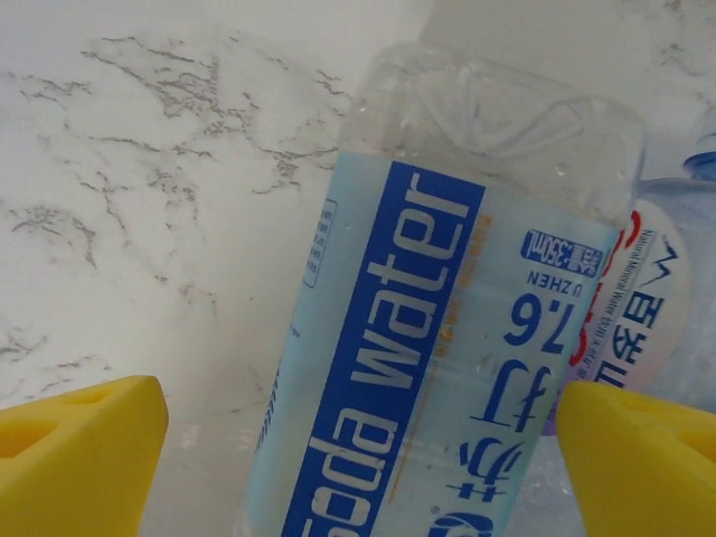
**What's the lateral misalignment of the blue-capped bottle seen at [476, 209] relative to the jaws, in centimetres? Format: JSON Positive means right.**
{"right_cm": 1.9}

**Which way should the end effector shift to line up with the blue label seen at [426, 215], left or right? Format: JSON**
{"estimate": "right"}

